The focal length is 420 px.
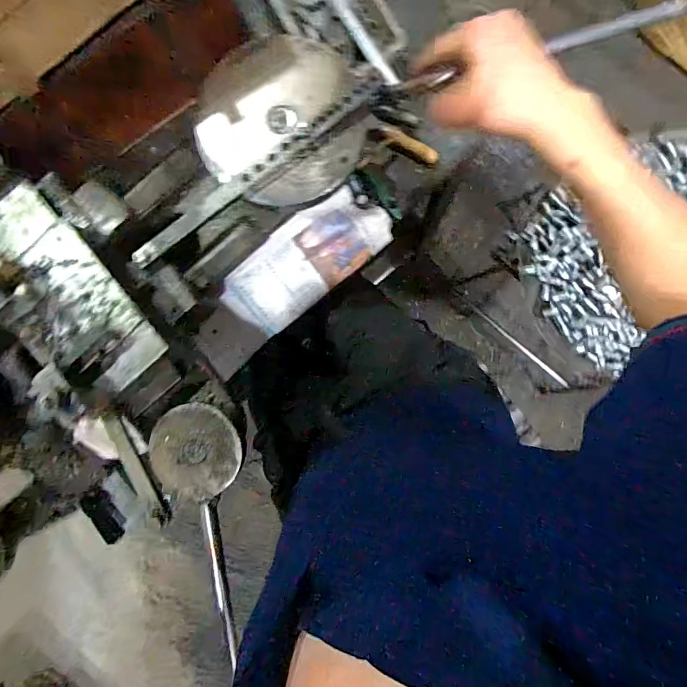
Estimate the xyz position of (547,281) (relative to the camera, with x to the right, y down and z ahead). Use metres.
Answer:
(0.304, -0.093, 0.620)

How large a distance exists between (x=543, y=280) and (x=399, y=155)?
28.0cm

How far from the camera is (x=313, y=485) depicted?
52.1 cm

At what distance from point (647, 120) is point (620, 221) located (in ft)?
4.530

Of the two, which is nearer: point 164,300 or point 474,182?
point 164,300

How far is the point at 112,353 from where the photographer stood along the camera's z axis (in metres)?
0.420

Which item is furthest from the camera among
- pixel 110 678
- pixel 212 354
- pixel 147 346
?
pixel 110 678

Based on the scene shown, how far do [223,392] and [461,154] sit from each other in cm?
47.5

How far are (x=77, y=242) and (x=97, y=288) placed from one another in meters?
0.051

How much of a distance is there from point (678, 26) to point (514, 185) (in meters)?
1.234

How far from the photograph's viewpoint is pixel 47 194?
48.0 centimetres

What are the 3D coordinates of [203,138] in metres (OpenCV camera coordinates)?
(-0.163, -0.238, 0.484)

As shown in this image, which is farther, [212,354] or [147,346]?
[212,354]

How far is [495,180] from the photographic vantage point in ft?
2.046

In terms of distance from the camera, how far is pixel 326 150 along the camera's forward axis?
1.536ft

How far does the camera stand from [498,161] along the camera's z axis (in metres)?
0.611

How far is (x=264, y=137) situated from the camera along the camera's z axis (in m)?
0.497

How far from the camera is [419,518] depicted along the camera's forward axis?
1.699 feet

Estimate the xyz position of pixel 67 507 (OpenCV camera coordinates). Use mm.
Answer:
(-444, 265, 670)

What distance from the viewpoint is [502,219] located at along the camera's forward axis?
0.643 metres

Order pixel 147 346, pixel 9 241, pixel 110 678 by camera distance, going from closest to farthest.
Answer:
pixel 147 346
pixel 9 241
pixel 110 678

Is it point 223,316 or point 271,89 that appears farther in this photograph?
point 223,316

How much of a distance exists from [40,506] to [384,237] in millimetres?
668
